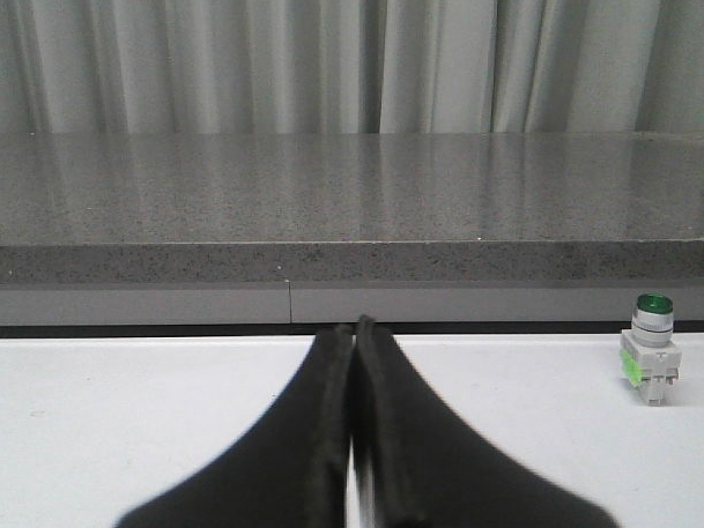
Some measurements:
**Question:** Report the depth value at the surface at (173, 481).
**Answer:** 37.9 cm

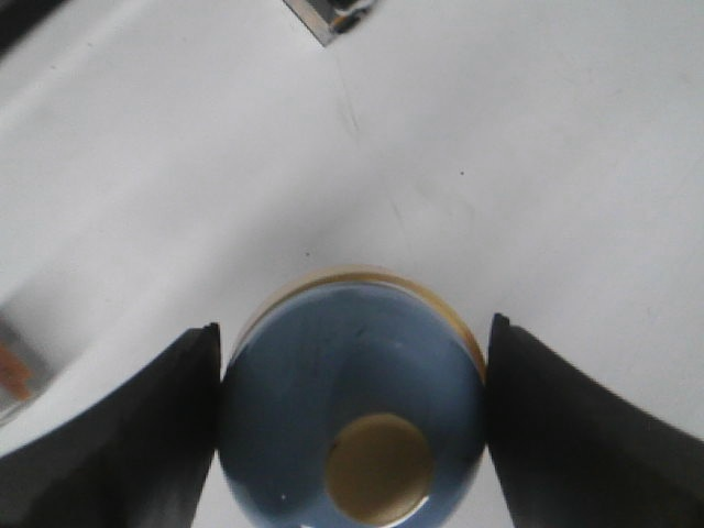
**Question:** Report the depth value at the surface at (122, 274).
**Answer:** 22.8 cm

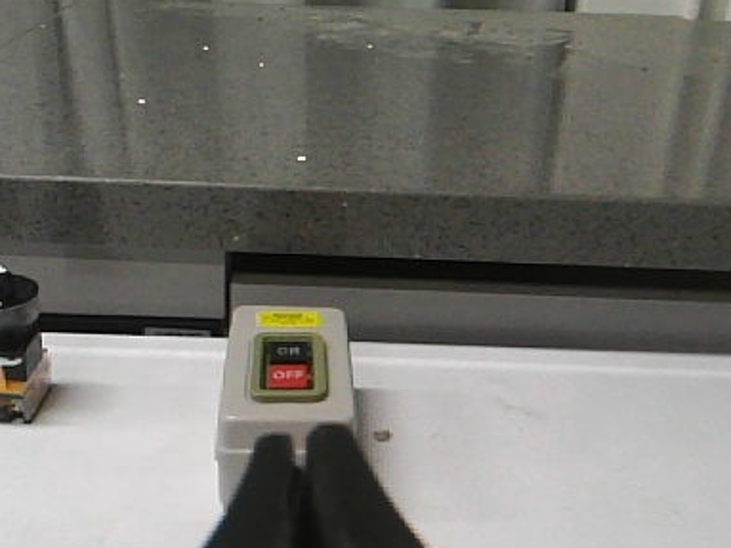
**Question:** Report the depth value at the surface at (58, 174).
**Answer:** 48.9 cm

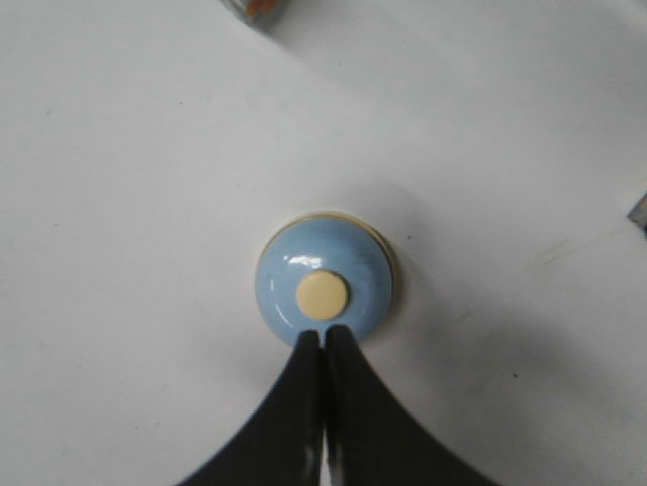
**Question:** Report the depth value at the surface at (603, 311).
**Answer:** 22.5 cm

